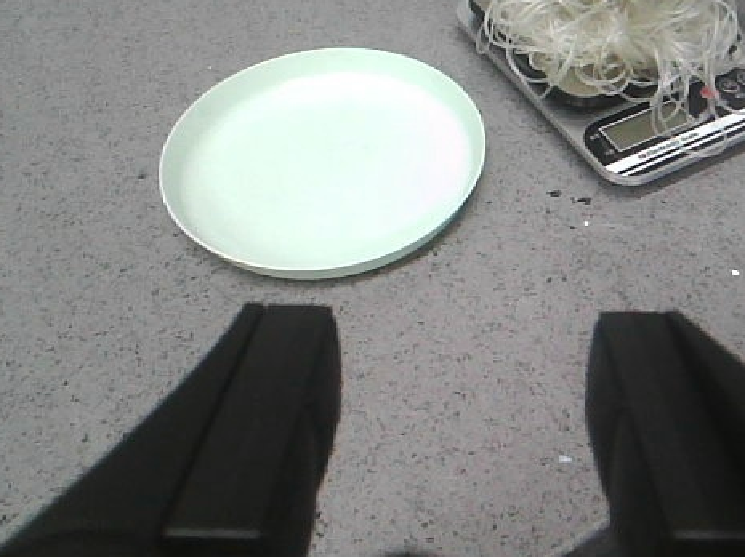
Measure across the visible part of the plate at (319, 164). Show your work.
Actual span ≈ 17.8 cm
Edges: (162, 196), (482, 132)
Apparent span = sqrt((482 - 162)^2 + (196 - 132)^2) = 326 px
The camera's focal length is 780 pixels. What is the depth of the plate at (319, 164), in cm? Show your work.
Distance = focal length * actual span / apparent span = 780 * 17.8 / 326 = 42.6 cm
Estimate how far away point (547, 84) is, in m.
0.47
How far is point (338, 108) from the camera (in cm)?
49.3
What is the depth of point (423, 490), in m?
0.33
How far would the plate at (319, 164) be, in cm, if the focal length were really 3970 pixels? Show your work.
Distance = focal length * actual span / apparent span = 3970 * 17.8 / 326 = 216.8 cm
